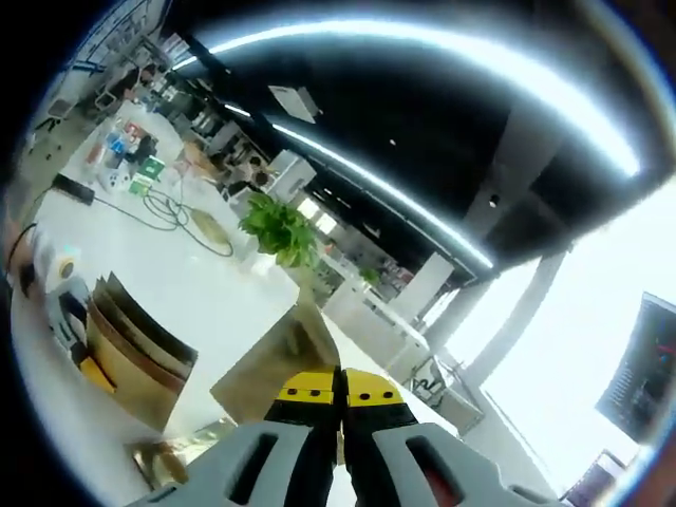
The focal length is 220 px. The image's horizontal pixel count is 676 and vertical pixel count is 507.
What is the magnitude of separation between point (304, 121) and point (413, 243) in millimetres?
4037

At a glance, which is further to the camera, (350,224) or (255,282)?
(350,224)

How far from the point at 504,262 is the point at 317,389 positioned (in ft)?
14.819

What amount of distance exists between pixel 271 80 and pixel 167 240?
13.914 feet

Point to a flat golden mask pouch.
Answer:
(277,359)

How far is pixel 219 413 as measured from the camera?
24.3cm

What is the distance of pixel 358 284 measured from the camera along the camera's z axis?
3507 mm

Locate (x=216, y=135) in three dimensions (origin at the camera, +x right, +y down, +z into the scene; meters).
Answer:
(-3.522, -3.315, 4.505)

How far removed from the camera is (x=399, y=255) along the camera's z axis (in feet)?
19.012

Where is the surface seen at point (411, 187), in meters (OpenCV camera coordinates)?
(1.113, -1.299, 3.738)

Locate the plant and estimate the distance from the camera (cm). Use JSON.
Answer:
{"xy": [277, 227], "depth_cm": 78.6}

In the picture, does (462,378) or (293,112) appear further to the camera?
(293,112)

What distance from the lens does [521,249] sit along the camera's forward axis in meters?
2.840

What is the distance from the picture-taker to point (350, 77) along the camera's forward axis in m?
2.183

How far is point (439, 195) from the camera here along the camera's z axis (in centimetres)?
336.9

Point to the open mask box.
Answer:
(132, 354)

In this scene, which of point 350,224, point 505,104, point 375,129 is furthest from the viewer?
point 350,224

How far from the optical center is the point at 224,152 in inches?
188.74

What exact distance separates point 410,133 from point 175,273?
3.002 metres

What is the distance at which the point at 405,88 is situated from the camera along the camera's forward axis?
1891 mm
